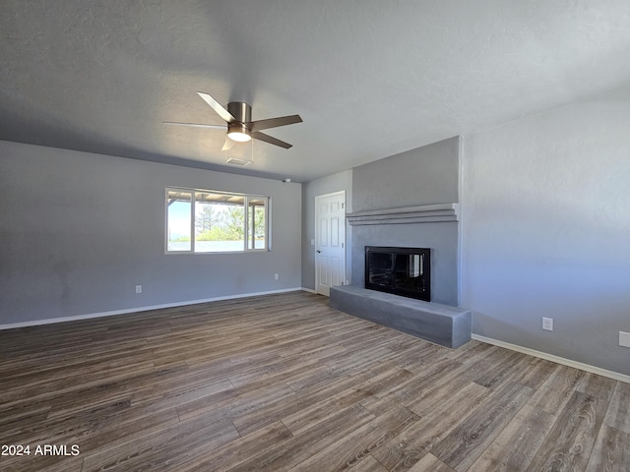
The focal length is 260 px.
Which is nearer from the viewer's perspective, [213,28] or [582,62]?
[213,28]

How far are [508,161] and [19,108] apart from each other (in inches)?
199

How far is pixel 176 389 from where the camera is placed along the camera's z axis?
2.05 m

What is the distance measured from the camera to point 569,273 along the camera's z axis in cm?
248

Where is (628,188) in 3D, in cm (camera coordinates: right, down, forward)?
(264, -40, 220)

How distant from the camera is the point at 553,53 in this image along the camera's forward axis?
182 centimetres

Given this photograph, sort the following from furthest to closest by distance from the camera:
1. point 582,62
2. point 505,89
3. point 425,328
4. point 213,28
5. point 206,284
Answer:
point 206,284 > point 425,328 > point 505,89 > point 582,62 > point 213,28

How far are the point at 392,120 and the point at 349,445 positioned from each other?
114 inches

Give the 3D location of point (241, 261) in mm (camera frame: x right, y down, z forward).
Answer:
(-1478, 506, 5270)

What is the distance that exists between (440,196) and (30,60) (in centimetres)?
407

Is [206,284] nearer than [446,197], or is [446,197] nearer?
[446,197]

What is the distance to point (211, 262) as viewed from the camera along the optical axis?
4.92 m

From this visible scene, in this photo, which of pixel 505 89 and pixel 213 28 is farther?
pixel 505 89

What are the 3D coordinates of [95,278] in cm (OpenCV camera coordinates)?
(-330, 64, 394)

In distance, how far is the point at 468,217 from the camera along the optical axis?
10.5ft

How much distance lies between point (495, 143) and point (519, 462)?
2.92 metres

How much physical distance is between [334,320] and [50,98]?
12.8 feet

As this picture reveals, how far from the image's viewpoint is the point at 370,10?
1491 mm

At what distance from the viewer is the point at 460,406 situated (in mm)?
1840

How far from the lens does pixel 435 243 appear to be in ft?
11.4

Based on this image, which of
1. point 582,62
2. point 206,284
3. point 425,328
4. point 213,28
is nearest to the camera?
point 213,28

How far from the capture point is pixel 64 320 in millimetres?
3713

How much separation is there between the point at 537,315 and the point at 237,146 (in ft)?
13.4
